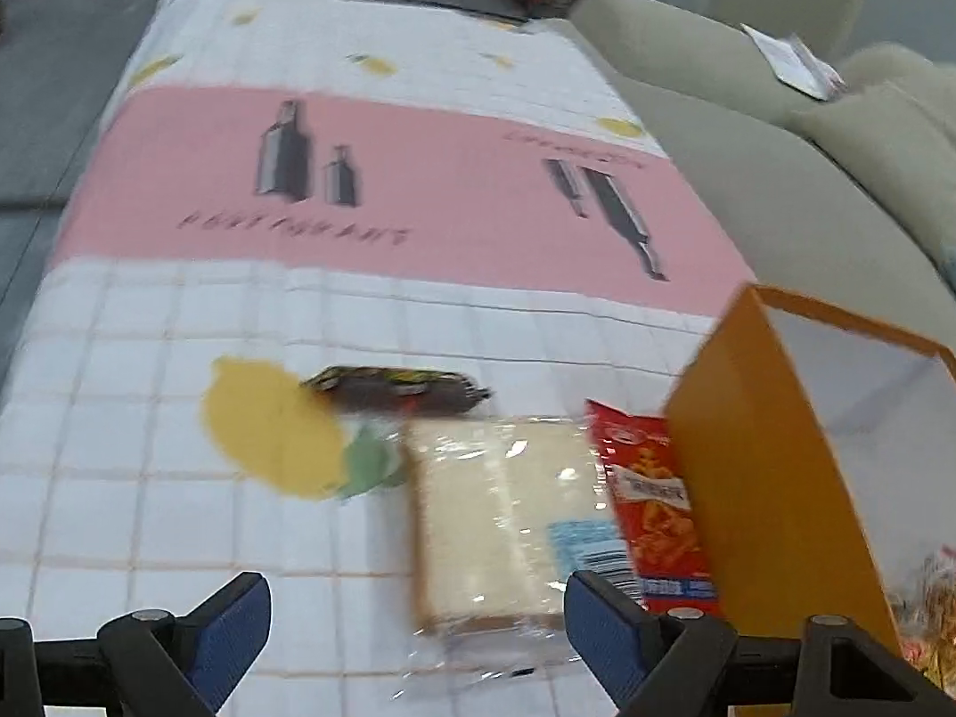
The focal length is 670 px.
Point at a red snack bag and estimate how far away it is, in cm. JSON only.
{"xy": [652, 505], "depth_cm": 35.2}
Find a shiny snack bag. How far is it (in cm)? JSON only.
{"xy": [944, 615], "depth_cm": 28.4}
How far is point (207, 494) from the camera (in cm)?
31.0
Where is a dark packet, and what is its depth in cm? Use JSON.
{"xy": [393, 386], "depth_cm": 35.6}
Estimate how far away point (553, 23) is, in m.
1.064
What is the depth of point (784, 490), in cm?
28.7
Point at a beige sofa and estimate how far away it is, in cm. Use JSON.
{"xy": [724, 97], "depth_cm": 96.5}
